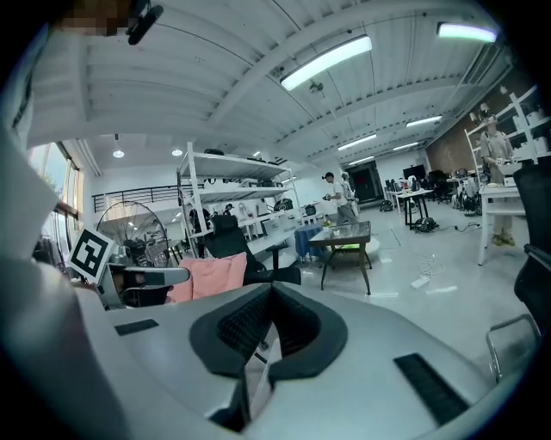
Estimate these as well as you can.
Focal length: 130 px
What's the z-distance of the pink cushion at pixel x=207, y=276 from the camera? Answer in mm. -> About 722 mm
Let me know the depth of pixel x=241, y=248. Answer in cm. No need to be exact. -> About 124 cm
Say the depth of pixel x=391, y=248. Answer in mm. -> About 1713 mm
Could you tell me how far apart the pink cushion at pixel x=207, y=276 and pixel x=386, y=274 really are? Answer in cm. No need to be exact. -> About 189 cm
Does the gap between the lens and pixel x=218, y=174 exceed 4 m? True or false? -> False
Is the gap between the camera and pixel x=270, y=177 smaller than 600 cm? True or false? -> True
